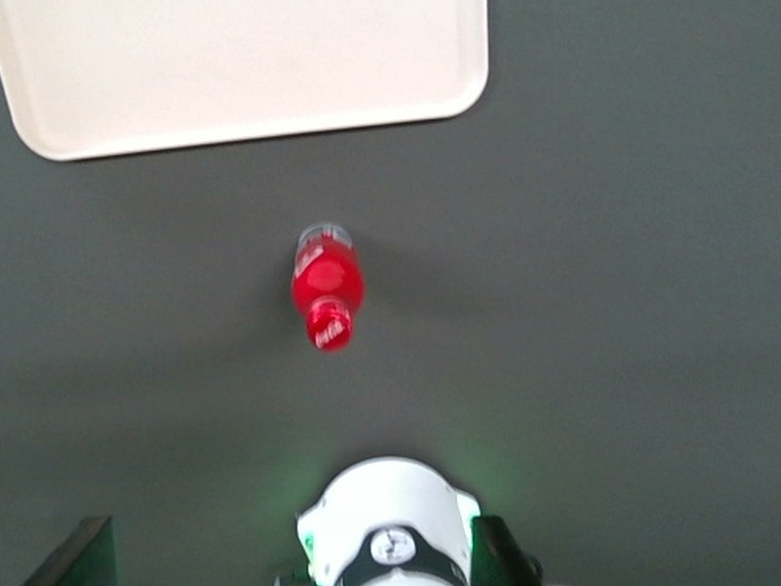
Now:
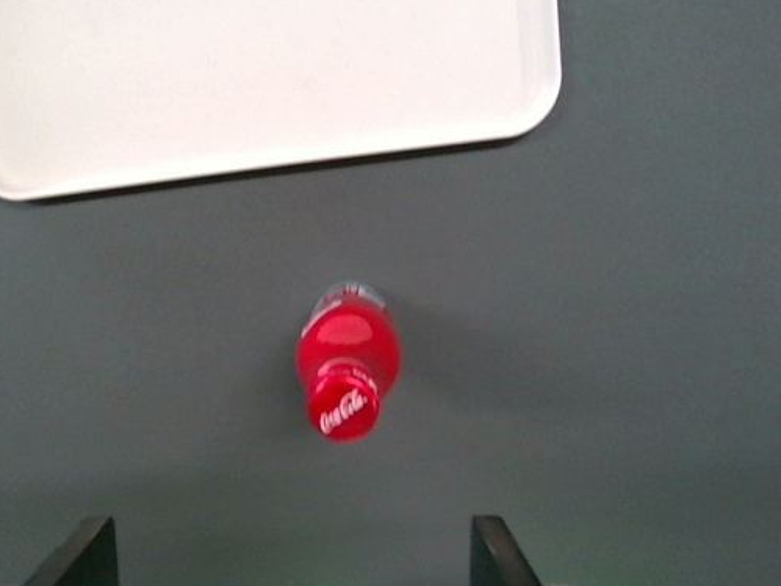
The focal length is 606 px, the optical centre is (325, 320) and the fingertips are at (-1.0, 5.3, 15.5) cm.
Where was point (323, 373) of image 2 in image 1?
[315, 310]
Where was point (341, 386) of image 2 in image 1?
[328, 318]
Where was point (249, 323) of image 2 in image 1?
[248, 254]
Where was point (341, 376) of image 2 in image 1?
[328, 313]
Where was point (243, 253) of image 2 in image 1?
[243, 200]
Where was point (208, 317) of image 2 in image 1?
[216, 249]
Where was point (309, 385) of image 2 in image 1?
[305, 316]
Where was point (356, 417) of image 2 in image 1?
[338, 338]
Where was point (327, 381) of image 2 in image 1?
[319, 316]
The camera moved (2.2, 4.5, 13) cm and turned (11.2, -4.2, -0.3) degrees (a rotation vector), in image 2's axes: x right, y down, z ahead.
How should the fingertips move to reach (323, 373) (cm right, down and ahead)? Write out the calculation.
Match in image 1: (315, 310)
Lens distortion: small
Corrected for the turn = (315, 310) rotated by (-11.2, 4.2, 0.3) degrees = (360, 430)
Parallax in y = 430 - 373 = 57 px
Pixels from centre = 430 - 320 = 110 px
Depth = (focal length × move down - pixels from centre × move ahead) / parallax = (606 × 4.5 - 110 × 13) / 57 = (2727 - 1430) / 57 = 1297 / 57 = 22.8 cm
Right of the camera = (x - centre x) × depth / focal length = (323 - 325) × 22.8 / 606 = -0.1 cm
Down from the camera = (y - centre y) × depth / focal length = (373 - 320) × 22.8 / 606 = 2.0 cm
Offset = (right, down, depth) - fingertips = (-0.1, 2.0, 22.8) - (-1.0, 5.3, 15.5) = (0.9, -3.3, 7.3) cm
Between the fingers? no
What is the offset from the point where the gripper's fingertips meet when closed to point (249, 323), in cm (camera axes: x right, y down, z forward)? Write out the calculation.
Match in image 1: (248, 254)
Lens distortion: small
Corrected for the turn = (248, 254) rotated by (-11.2, 4.2, 0.3) degrees = (293, 373)
Parallax in y = 373 - 323 = 50 px
Pixels from centre = 373 - 320 = 53 px
Depth = (focal length × move down - pixels from centre × move ahead) / parallax = (606 × 4.5 - 53 × 13) / 50 = (2727 - 689) / 50 = 2038 / 50 = 40.8 cm
Right of the camera = (x - centre x) × depth / focal length = (249 - 325) × 40.8 / 606 = -5.1 cm
Down from the camera = (y - centre y) × depth / focal length = (323 - 320) × 40.8 / 606 = 0.2 cm
Offset = (right, down, depth) - fingertips = (-5.1, 0.2, 40.8) - (-1.0, 5.3, 15.5) = (-4.1, -5.1, 25.3) cm
Between the fingers? no
